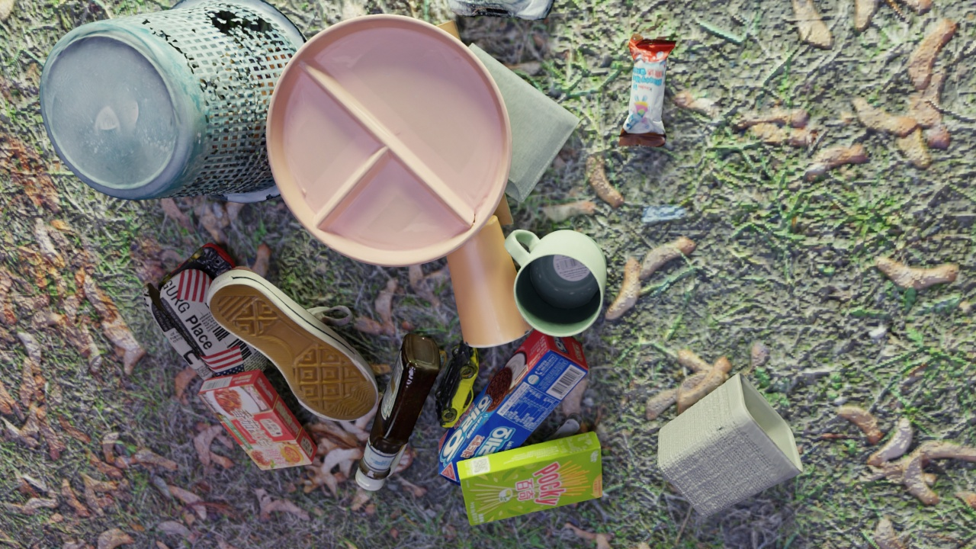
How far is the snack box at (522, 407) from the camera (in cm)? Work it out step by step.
Opposite edges: (574, 338), (443, 477)
Physical size ~ 21.1 cm
Size in the image = sqrt((574 - 443)**2 + (477 - 338)**2) = 191 px
Focal length ~ 700 px
Distance = focal length * physical size / size in the image = 700 * 21.1 / 191 = 77.3 cm
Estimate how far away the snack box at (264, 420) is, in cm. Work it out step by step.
Opposite edges: (222, 375), (290, 466)
Physical size ~ 13.6 cm
Size in the image = sqrt((290 - 222)**2 + (466 - 375)**2) = 114 px
Distance = focal length * physical size / size in the image = 700 * 13.6 / 114 = 83.5 cm
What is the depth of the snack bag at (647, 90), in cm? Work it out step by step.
Opposite edges: (652, 39), (641, 145)
Physical size ~ 10.1 cm
Size in the image = sqrt((652 - 641)**2 + (145 - 39)**2) = 107 px
Distance = focal length * physical size / size in the image = 700 * 10.1 / 107 = 66.1 cm
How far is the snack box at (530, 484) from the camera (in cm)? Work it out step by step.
Opposite edges: (462, 493), (602, 462)
Physical size ~ 15.9 cm
Size in the image = sqrt((602 - 462)**2 + (493 - 462)**2) = 143 px
Distance = focal length * physical size / size in the image = 700 * 15.9 / 143 = 77.8 cm
